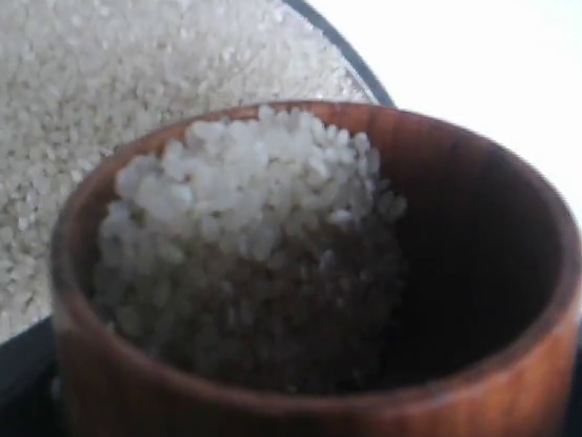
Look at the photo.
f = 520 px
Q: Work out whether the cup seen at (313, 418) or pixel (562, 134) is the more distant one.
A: Pixel (562, 134).
